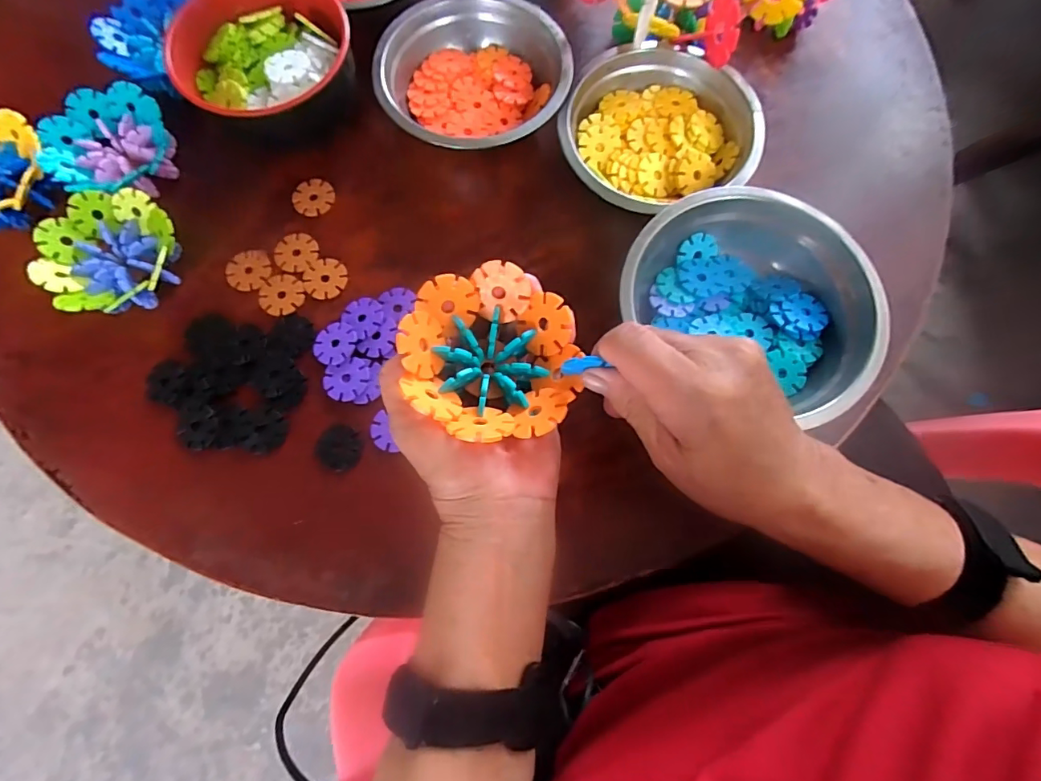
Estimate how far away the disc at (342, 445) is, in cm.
33.2
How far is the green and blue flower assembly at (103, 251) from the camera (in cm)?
34.3
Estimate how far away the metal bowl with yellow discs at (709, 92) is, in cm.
37.3
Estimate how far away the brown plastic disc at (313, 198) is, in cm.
38.2
